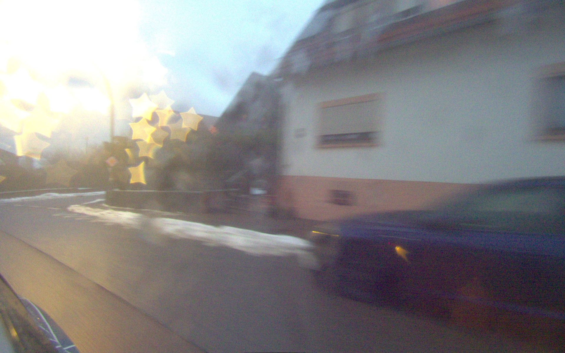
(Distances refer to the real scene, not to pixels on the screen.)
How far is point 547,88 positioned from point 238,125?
72.9 ft

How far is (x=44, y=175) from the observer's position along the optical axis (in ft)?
106

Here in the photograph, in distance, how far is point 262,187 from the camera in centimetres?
1362

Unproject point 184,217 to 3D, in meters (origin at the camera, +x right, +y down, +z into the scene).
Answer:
(-3.53, 1.53, 11.05)

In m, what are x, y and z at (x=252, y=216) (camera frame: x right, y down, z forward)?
(-0.88, 1.38, 10.18)

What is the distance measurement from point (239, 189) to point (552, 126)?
936cm

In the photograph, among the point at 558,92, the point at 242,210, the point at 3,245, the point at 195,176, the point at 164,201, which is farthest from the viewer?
the point at 195,176

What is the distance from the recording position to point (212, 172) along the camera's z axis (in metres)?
13.4

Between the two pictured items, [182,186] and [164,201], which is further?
[182,186]

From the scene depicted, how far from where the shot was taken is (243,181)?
39.6 ft

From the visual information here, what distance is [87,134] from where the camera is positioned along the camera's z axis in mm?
14997

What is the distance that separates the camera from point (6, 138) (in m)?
2.00

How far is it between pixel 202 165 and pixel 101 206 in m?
8.77

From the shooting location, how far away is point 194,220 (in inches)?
390

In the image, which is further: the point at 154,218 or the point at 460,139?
the point at 154,218

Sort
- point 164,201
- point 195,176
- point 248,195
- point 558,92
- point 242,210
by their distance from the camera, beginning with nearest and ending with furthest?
point 558,92, point 242,210, point 248,195, point 164,201, point 195,176

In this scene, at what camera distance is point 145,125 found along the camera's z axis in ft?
122

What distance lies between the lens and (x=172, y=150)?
12.4 metres

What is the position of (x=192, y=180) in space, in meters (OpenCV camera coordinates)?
(-4.09, 0.24, 13.93)

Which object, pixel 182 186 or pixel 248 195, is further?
pixel 182 186

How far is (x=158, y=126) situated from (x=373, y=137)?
117ft

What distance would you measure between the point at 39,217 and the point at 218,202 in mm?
8548

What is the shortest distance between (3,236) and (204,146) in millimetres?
6907
